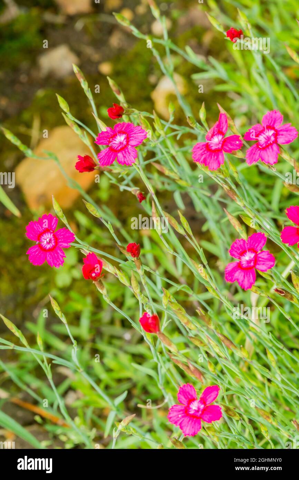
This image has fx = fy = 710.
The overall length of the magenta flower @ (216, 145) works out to 1.5 cm.
